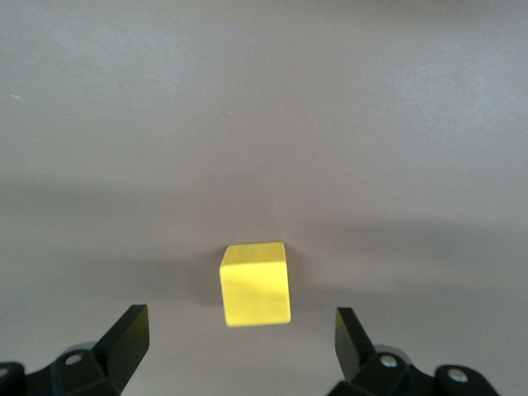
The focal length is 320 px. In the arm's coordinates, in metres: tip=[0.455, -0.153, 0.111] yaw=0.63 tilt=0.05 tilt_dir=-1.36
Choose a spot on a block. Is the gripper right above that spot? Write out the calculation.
Block: at (256, 283)
Going straight down, the gripper lands at: (253, 260)
Error right in the picture ≈ 0.003 m
Error up in the picture ≈ -0.017 m
Picture right, in the arm's axes = (cos(yaw), sin(yaw)) = (cos(0.63), sin(0.63)) = (0.808, 0.589)
Picture up, in the arm's axes = (-sin(yaw), cos(yaw)) = (-0.589, 0.808)
Move = error right × picture right + error up × picture up = 0.003 × (0.808, 0.589) + (-0.017) × (-0.589, 0.808) = (0.012, -0.012) m
Goal = tip + move = (0.455, -0.153) + (0.012, -0.012) = (0.467, -0.165) m
Length of the move = √(0.012² + (-0.012)²) = 0.017 m
Lined up (within 0.02 m)? 0.017 < 0.02, so yes
